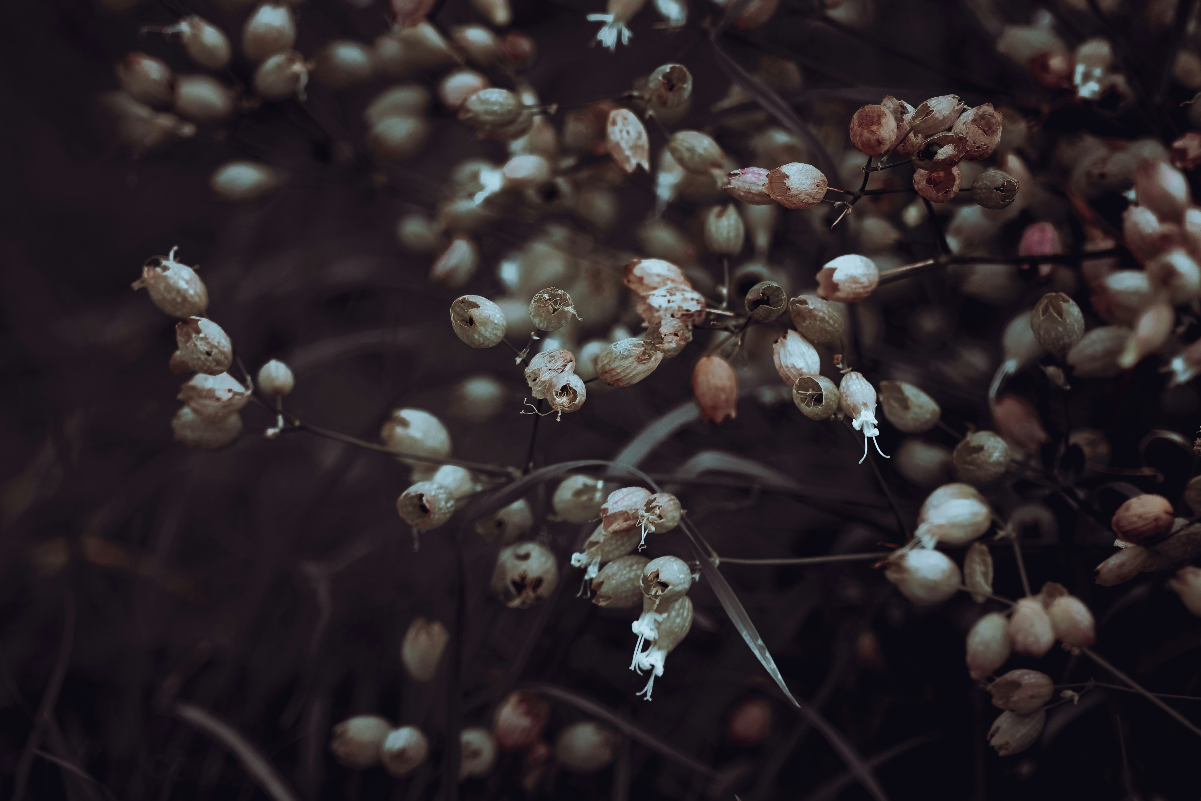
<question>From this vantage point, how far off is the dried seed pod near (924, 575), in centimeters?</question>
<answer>15.7 centimeters</answer>
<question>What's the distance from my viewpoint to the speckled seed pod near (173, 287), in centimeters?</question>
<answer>16.2 centimeters</answer>
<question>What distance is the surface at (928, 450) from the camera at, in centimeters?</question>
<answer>18.7 centimeters</answer>
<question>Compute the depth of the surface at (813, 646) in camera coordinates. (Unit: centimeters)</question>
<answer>21.4 centimeters</answer>
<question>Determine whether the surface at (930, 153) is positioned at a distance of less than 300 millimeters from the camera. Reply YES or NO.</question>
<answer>YES</answer>
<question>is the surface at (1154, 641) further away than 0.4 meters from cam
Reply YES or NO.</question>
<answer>NO</answer>
